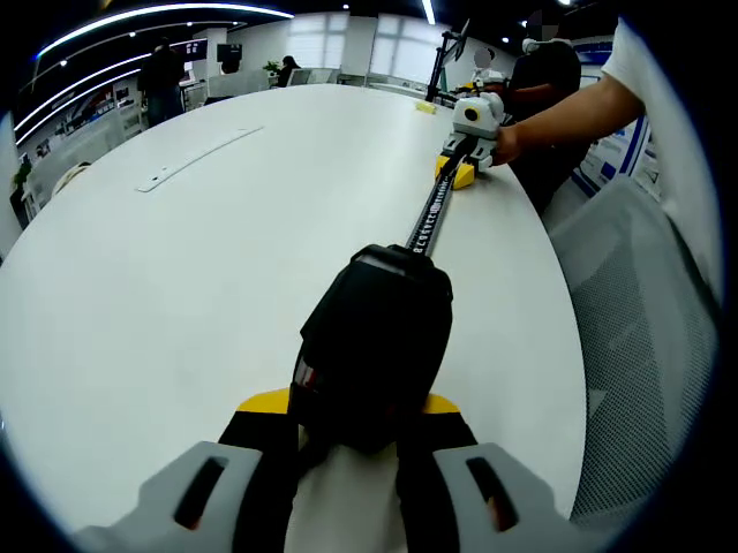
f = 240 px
Tell me the distance between the camera and the surface at x=384, y=81. Use centimeters.
=> 385.6 centimeters
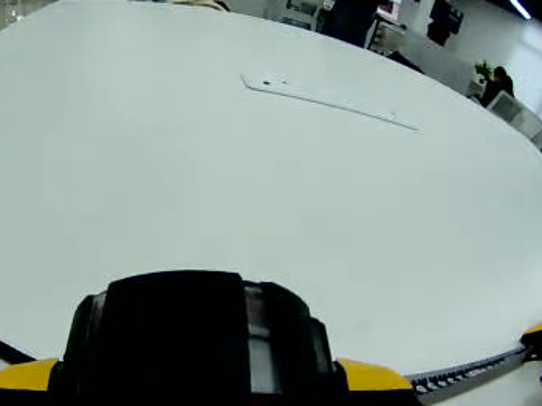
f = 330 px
Tell me the distance between the camera and the surface at x=138, y=115. Use centimeters.
=> 27.8 centimeters
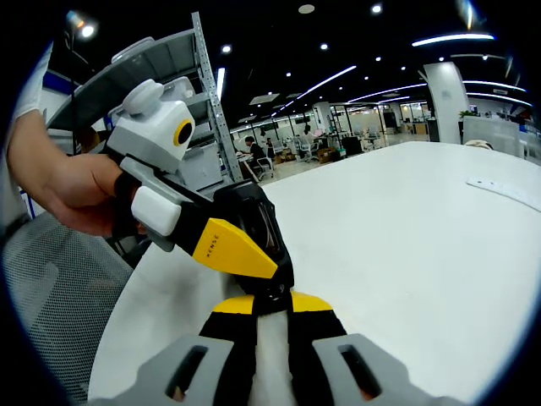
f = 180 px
Tell me the distance between the camera and the surface at x=420, y=204. Use centimeters.
=> 17.9 centimeters
